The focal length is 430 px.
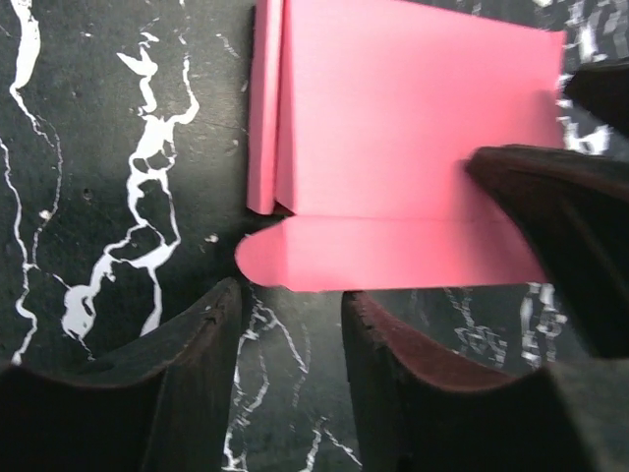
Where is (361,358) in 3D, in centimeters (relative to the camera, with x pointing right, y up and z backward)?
(1.0, -2.7, -9.3)

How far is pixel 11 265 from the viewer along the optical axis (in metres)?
0.147

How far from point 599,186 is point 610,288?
0.032 metres

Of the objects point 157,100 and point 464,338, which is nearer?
point 157,100

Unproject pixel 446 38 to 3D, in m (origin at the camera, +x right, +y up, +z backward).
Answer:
(0.049, 0.073, -0.158)

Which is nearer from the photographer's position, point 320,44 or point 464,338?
point 320,44

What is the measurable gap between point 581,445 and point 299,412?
0.180 metres

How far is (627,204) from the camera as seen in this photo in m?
0.107

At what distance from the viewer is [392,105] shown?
0.149 metres

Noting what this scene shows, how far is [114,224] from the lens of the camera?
157 mm

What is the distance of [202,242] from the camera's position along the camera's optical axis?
0.556 feet

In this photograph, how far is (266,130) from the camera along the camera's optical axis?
14.6 cm

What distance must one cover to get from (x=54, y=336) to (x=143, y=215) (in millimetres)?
57

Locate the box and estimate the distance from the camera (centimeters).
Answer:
(399,129), 14.9 centimeters

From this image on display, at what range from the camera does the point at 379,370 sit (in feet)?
0.265

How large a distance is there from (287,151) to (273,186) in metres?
0.015

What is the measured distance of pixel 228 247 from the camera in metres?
0.173

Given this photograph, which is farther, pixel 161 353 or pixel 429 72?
pixel 429 72
